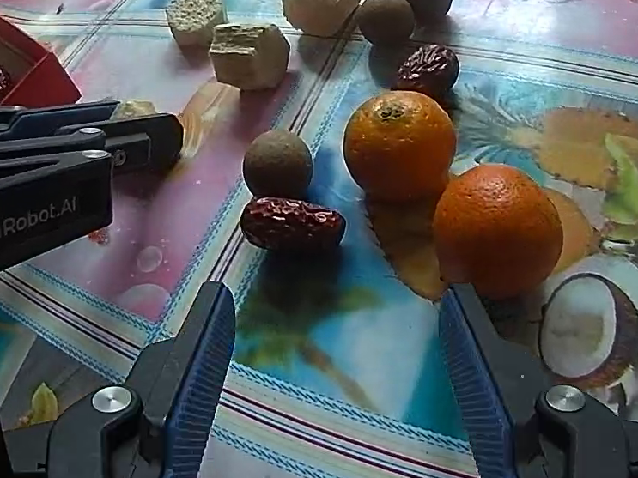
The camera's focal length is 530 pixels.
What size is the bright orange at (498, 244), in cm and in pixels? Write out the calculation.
Real size ≈ 3.4 cm
Edges: (498, 164), (498, 299)
Size in the image = 299 - 164 = 135 px
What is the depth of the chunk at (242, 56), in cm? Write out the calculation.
Real size ≈ 3.0 cm
Edges: (209, 56), (287, 57)
Size in the image = sqrt((287 - 209)^2 + (57 - 56)^2) = 78 px
Distance = focal length * real size / size in the image = 530 * 3.0 / 78 = 20.4 cm
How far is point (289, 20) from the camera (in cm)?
21.3
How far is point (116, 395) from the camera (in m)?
0.076
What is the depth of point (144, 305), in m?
0.158
